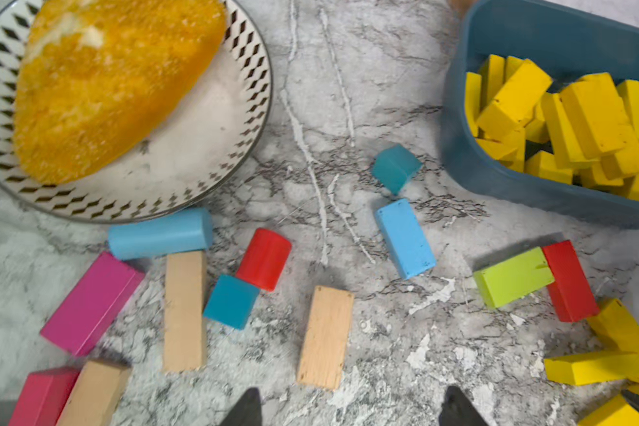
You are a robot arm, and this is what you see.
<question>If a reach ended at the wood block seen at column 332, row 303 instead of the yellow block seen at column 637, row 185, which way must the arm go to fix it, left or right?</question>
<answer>right</answer>
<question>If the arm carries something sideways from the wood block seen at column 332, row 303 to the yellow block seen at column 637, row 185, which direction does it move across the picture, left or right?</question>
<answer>right</answer>
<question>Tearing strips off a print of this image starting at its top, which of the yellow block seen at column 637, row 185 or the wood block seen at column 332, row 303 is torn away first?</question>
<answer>the yellow block</answer>
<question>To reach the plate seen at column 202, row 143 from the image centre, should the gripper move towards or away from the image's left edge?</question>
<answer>towards</answer>
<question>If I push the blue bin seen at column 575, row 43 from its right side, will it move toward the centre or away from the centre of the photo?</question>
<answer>toward the centre</answer>
